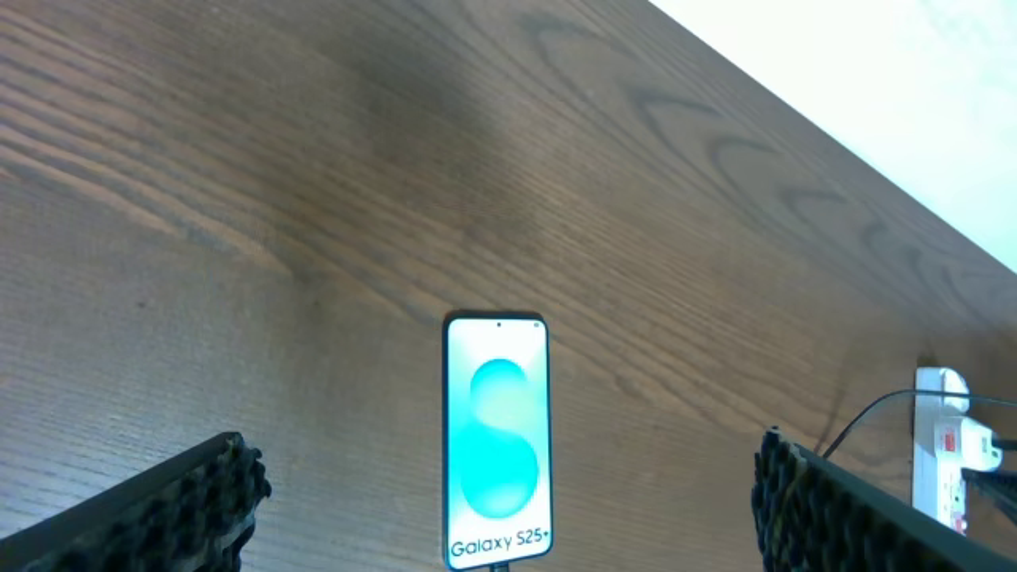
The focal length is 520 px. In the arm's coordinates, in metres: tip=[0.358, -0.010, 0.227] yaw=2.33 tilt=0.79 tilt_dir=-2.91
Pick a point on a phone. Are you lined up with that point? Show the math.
Phone: pixel (496, 359)
Going straight down, the gripper lands at: (325, 414)
Error right in the image ≈ 0.104 m
Error up in the image ≈ 0.036 m
Image right, in the arm's axes = (cos(yaw), sin(yaw)) = (cos(2.33), sin(2.33)) = (-0.688, 0.725)
Image up, in the arm's axes = (-sin(yaw), cos(yaw)) = (-0.725, -0.688)
Move = error right * image right + error up * image up = 0.104 * (-0.688, 0.725) + 0.036 * (-0.725, -0.688) = (-0.098, 0.051) m
Goal = tip + move = (0.358, -0.010) + (-0.098, 0.051) = (0.260, 0.041) m
Distance to move = sqrt((-0.098)^2 + 0.051^2) = 0.110 m
Lined up (within 0.02 m)? 0.110 >= 0.02, so no
